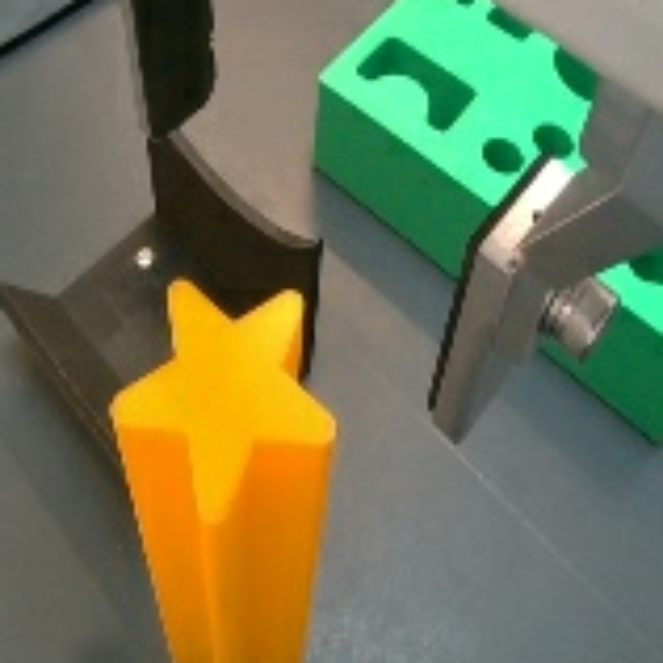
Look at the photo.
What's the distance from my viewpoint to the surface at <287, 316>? Somewhere near 16.9 cm.
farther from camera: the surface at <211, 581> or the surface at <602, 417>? The surface at <602, 417>.
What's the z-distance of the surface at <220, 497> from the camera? The depth is 14.3 cm.
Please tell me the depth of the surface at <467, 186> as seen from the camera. 34.6 cm or so.
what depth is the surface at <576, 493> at The camera is 32.6 cm from the surface at <576, 493>.
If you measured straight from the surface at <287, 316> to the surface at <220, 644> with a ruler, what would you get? 7.8 cm
